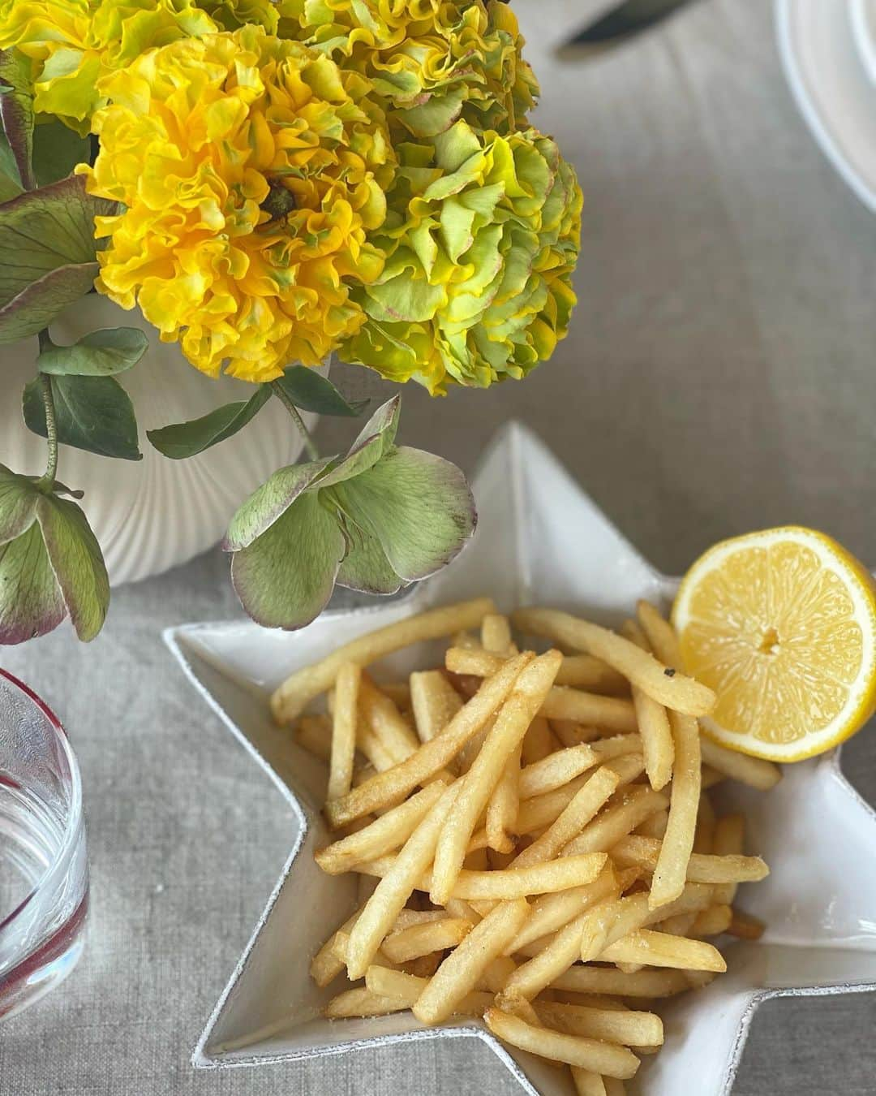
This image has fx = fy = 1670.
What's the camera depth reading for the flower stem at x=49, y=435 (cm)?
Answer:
41.7 cm.
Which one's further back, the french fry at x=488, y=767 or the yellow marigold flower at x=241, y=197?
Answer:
The french fry.
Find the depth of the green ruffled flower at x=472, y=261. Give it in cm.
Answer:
41.1 cm.
